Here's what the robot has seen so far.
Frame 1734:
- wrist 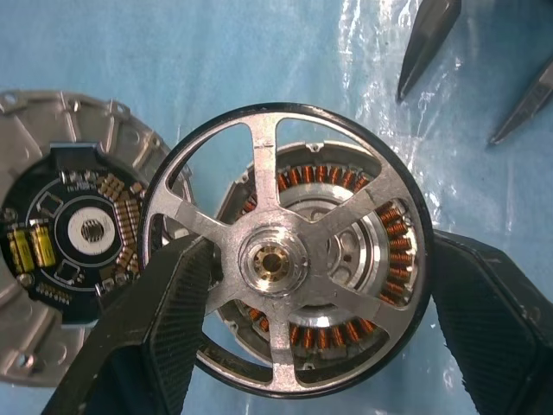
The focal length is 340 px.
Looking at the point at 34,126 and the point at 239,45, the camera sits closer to the point at 34,126.
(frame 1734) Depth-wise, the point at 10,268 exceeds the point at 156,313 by 3.1 centimetres.
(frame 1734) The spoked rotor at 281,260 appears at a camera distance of 8.7 centimetres.
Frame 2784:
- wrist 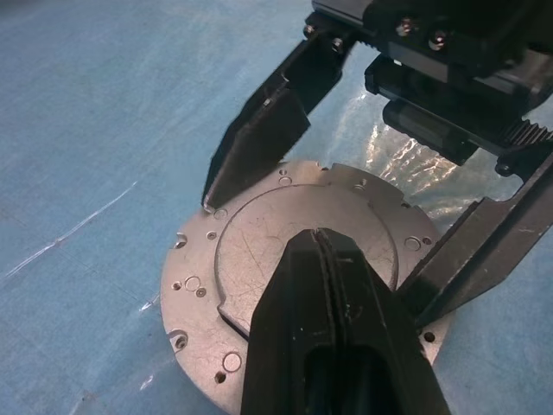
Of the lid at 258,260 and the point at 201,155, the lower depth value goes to the lid at 258,260.
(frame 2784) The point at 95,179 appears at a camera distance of 18.3 centimetres.
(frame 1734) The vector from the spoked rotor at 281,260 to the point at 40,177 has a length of 8.0 centimetres.
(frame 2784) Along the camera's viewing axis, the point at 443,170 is 17.5 centimetres out.
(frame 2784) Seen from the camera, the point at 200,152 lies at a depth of 19.3 centimetres.
